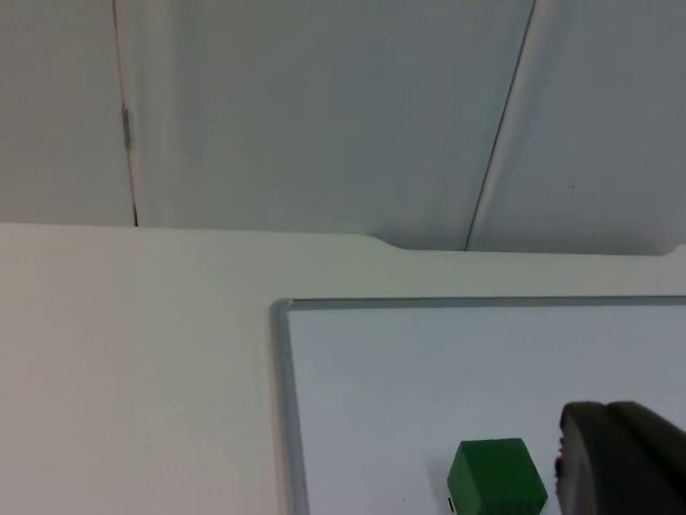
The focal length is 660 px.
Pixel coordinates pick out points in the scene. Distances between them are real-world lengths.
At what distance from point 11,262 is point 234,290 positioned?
0.220 metres

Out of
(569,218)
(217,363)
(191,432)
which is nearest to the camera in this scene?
(191,432)

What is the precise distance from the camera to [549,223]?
820 millimetres

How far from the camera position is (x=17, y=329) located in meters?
0.586

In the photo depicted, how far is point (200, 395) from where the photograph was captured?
551 mm

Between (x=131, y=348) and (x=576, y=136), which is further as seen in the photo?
(x=576, y=136)

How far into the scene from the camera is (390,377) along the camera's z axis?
1.939 ft

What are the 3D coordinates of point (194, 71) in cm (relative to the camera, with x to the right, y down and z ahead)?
(-14.5, -18.8, 62.9)

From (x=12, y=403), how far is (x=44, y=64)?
0.305 metres

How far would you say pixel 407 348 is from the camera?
62.3 cm

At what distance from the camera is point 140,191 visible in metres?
0.708

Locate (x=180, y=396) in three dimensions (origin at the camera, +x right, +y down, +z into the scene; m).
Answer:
(-0.138, 0.105, 0.547)

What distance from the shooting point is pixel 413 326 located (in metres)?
0.649

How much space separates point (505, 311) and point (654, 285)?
0.213m

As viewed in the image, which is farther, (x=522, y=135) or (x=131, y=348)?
(x=522, y=135)

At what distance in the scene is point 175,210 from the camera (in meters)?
0.730

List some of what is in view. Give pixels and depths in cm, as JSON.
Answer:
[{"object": "green cube", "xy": [495, 476], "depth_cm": 45.2}]

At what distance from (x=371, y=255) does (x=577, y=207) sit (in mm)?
268
